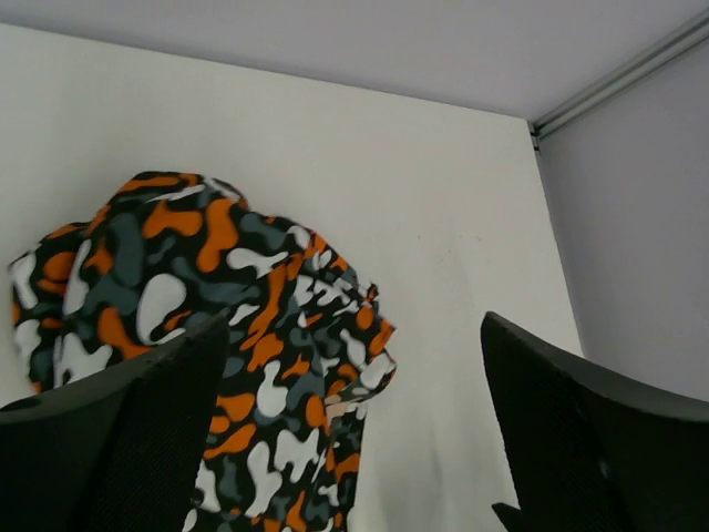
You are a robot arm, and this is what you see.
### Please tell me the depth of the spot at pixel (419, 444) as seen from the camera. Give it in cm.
52.3 cm.

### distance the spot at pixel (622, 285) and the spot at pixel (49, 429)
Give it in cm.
81.9 cm.

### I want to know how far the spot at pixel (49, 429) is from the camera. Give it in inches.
2.5 in.

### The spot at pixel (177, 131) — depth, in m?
0.488 m.

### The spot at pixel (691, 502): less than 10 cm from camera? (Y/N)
Y.

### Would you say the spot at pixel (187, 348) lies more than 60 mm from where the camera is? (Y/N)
Y.

